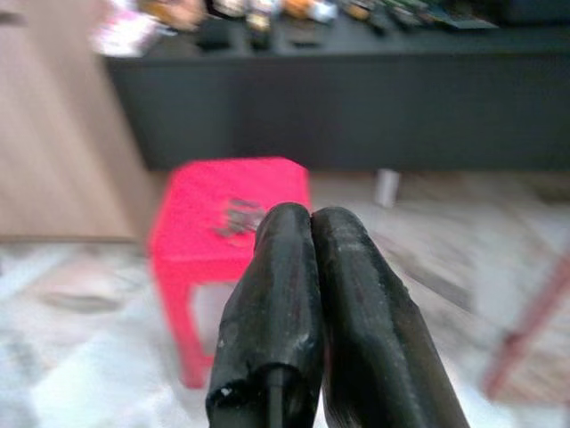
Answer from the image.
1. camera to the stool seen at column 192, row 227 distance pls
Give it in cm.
61.2 cm
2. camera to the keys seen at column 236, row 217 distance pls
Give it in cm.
61.2 cm
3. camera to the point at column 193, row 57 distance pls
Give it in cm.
86.0 cm
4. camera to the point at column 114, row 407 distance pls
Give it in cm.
82.0 cm
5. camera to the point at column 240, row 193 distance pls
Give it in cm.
67.0 cm
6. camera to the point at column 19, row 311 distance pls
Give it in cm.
100.5 cm
